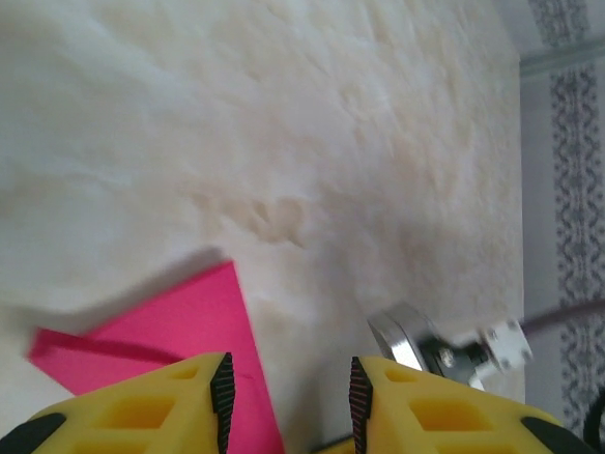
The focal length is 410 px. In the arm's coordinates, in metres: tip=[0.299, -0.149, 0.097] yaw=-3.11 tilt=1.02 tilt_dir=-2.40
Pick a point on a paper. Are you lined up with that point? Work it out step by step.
Paper: pixel (172, 320)
Spot straight below the gripper: (112, 339)
Offset right in the picture ~ 0.024 m
Offset up in the picture ~ 0.004 m
Picture right, in the arm's axes = (cos(yaw), sin(yaw)) = (cos(-3.11), sin(-3.11)) = (-1.000, -0.032)
Picture up, in the arm's axes = (-sin(yaw), cos(yaw)) = (0.032, -1.000)
Move = offset right * picture right + offset up * picture up = 0.024 * (-1.000, -0.032) + 0.004 * (0.032, -1.000) = (-0.024, -0.005) m
New position = tip + move = (0.299, -0.149) + (-0.024, -0.005) = (0.275, -0.154) m
Length of the move = sqrt((-0.024)**2 + (-0.005)**2) = 0.025 m
Lined up (within 0.02 m)? 0.025 >= 0.02, so no
